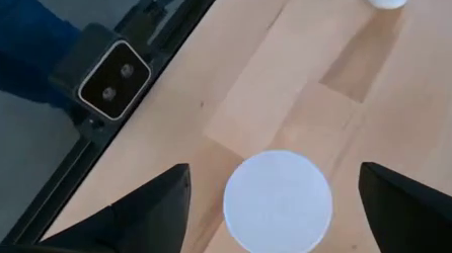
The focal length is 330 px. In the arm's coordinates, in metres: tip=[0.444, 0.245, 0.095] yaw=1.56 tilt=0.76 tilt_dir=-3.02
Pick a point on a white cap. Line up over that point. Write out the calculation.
White cap: at (277, 193)
Going straight down, the gripper lands at: (282, 191)
Offset right in the image ≈ -0.002 m
Offset up in the image ≈ -0.001 m
Image right, in the arm's axes = (cos(yaw), sin(yaw)) = (cos(1.56), sin(1.56)) = (0.011, 1.000)
Image up, in the arm's axes = (-sin(yaw), cos(yaw)) = (-1.000, 0.011)
Move = offset right * image right + offset up * image up = -0.002 * (0.011, 1.000) + (-0.001) * (-1.000, 0.011) = (0.001, -0.002) m
Target = tip + move = (0.444, 0.245) + (0.001, -0.002) = (0.445, 0.243) m
Distance to move = sqrt(0.001^2 + (-0.002)^2) = 0.002 m
Lined up before the move (within 0.02 m)? 0.002 < 0.02, so yes
